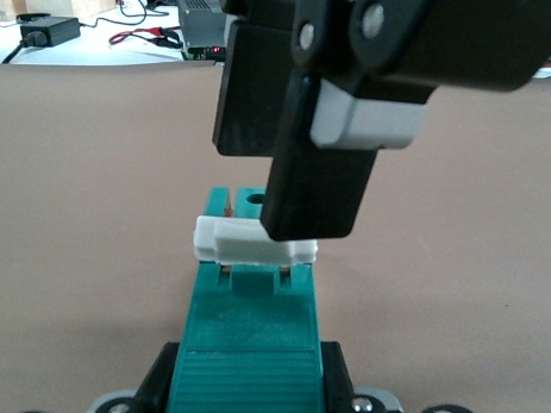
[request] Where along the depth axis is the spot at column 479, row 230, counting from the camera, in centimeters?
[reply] About 25.6 cm.
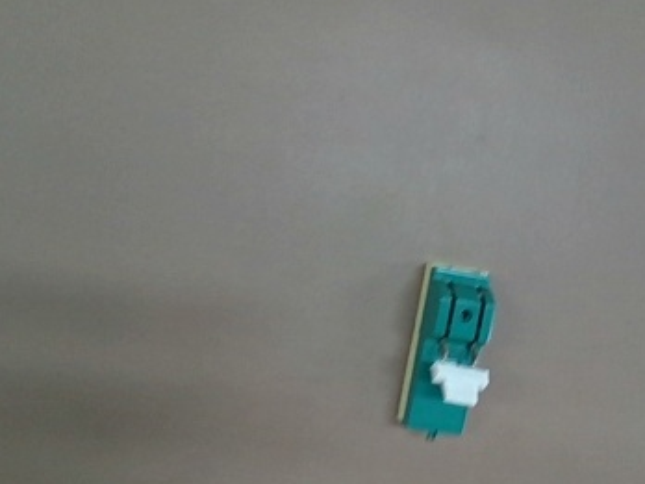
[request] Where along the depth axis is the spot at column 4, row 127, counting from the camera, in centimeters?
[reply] About 48.5 cm.
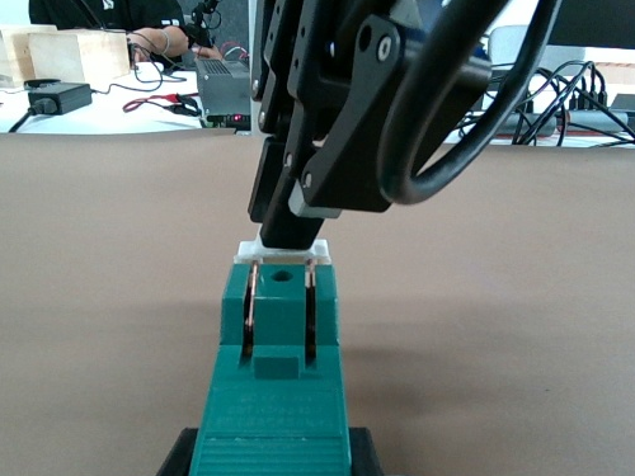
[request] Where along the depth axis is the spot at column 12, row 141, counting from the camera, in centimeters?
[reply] About 52.9 cm.
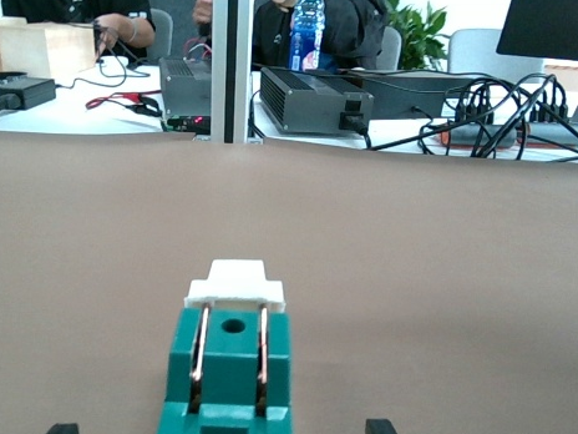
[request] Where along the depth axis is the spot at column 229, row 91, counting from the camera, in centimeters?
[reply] About 51.2 cm.
